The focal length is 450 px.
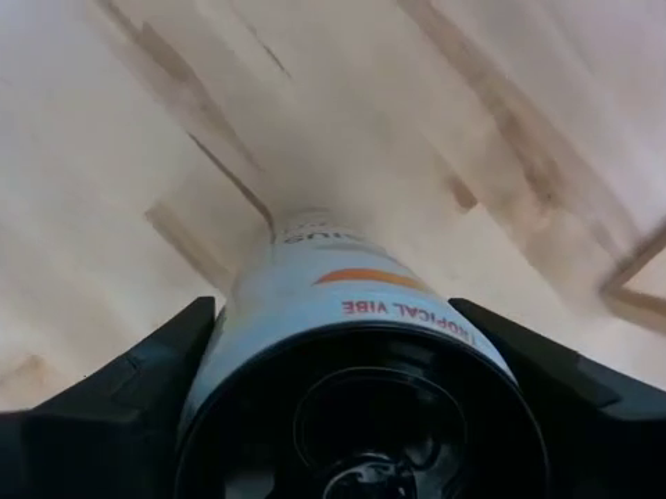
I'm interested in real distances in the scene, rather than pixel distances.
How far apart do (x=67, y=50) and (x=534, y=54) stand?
0.755ft

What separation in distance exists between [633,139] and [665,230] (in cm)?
5.5

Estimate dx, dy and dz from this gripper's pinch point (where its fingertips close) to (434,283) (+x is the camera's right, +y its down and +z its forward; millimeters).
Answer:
(50, 0, 134)

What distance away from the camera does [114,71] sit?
0.21 m

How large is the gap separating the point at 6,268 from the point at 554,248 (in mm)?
283

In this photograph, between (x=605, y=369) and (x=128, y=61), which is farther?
(x=128, y=61)

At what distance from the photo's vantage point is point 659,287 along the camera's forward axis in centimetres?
25.6

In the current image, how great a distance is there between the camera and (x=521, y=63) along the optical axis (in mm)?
234

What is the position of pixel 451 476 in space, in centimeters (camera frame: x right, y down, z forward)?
(1.9, 3.6, 7.3)

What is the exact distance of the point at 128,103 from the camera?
0.21 metres

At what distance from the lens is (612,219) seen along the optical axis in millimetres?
254

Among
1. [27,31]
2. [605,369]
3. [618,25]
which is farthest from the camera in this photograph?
[618,25]

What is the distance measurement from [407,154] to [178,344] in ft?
0.59

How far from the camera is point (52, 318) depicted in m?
0.22

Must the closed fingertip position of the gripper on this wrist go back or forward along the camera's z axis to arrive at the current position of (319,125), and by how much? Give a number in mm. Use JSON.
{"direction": "forward", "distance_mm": 114}

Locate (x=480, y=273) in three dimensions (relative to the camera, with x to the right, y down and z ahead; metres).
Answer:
(0.079, 0.013, 0.247)

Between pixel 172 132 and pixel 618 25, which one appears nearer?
pixel 172 132

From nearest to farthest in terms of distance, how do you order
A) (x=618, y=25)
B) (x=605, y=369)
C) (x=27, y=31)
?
(x=605, y=369), (x=27, y=31), (x=618, y=25)

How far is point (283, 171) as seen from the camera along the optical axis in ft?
0.74

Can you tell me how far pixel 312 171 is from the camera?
22.6cm

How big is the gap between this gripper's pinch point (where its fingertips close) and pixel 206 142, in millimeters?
144

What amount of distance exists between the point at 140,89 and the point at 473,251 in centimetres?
18.7

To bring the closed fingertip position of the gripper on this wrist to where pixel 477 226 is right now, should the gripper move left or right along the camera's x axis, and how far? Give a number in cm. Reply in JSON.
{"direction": "right", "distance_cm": 7.2}

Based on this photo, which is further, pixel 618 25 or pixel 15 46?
pixel 618 25

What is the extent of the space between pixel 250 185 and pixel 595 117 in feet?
0.61

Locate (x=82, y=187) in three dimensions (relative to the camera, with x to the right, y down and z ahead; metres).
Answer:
(-0.122, -0.030, 0.211)

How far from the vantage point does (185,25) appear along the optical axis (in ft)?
0.68
